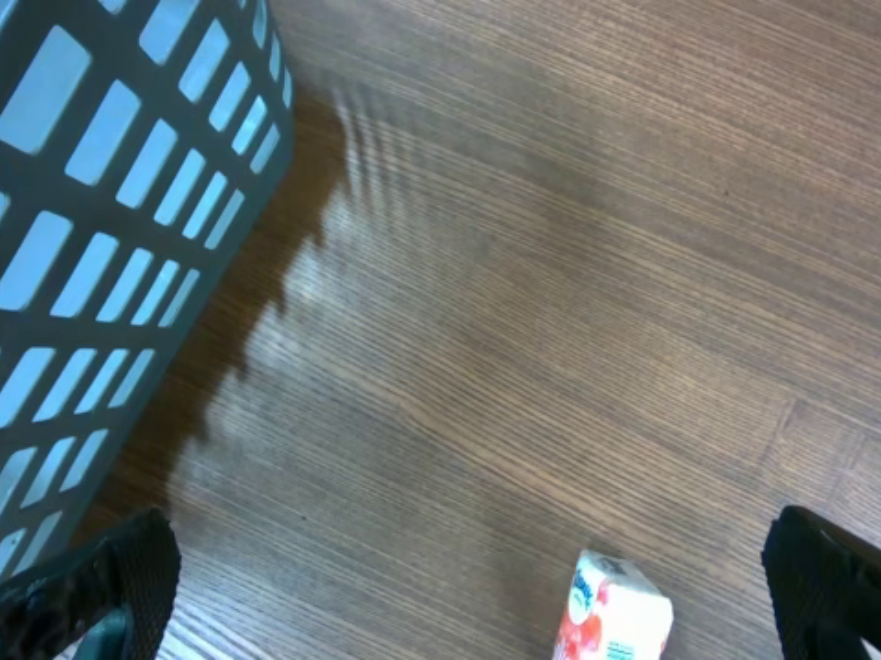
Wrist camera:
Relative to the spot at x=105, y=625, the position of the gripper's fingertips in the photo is higher.
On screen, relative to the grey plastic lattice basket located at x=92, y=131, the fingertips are lower.
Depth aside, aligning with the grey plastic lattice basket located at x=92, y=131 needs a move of 0.092 meters to the left and 0.053 meters up.
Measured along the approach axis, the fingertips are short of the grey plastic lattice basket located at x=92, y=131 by 0.079 meters.
